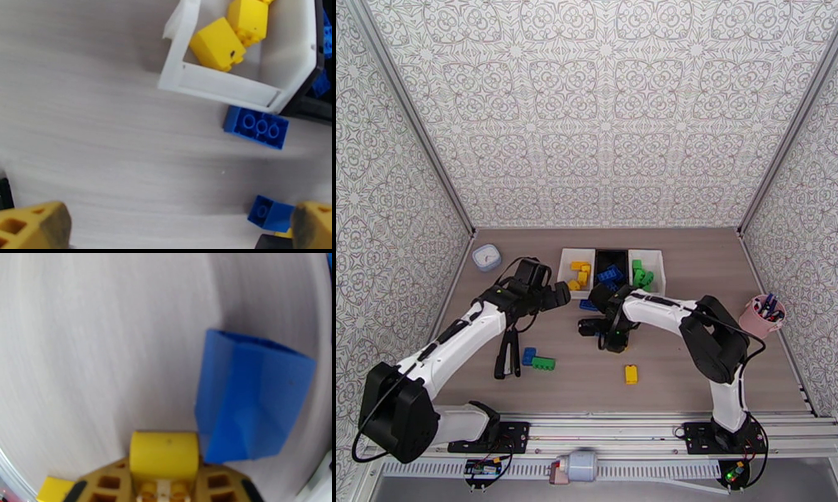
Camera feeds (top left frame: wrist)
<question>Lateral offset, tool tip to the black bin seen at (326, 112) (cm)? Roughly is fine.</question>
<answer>17 cm right.</answer>
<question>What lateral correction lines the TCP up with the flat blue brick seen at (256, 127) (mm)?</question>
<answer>78 mm right.</answer>
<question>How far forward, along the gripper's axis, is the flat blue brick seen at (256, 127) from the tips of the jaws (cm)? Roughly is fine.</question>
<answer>14 cm.</answer>
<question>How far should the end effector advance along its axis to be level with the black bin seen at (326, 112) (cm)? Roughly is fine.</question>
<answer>15 cm.</answer>
